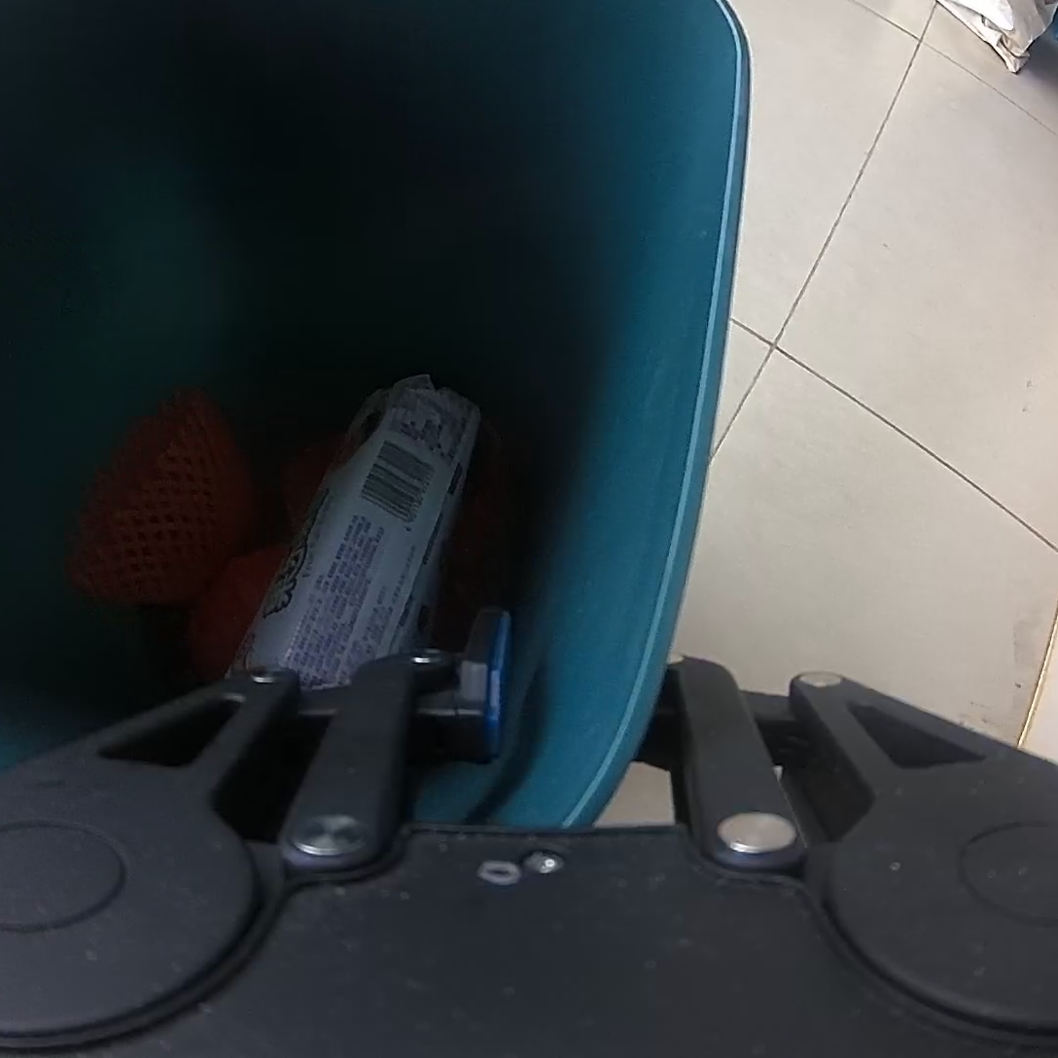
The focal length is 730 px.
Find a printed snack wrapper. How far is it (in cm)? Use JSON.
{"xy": [377, 532], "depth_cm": 28.1}
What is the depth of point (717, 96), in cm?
12.0
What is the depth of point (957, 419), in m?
0.464
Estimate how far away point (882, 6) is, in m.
0.728
